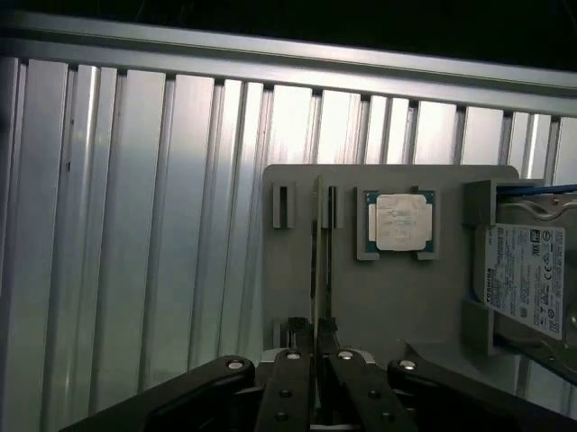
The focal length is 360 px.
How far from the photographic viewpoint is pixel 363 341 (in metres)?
0.286

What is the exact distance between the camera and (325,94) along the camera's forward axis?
0.289m

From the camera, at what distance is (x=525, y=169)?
0.293 meters

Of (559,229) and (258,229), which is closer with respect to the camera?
(559,229)

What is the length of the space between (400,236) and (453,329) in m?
0.093

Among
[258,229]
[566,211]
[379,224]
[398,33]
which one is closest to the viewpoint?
[566,211]

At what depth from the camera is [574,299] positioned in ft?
0.597

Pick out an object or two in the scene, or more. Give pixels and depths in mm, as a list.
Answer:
- ram [316,252]: 278 mm
- grey holder [397,297]: 286 mm

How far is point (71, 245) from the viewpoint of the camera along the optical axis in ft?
0.948

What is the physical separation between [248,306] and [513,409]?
0.754 feet

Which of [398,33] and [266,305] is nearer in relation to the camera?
[266,305]

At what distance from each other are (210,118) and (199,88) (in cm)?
2.5

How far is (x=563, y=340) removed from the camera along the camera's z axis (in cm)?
19.0

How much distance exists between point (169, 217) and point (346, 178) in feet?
0.483

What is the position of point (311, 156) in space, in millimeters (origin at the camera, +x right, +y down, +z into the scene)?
(19, -53, 290)

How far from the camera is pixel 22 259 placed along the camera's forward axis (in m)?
0.288

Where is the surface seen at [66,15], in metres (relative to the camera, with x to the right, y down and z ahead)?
(-0.179, -0.166, 0.284)

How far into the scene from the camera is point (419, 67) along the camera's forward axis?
288mm
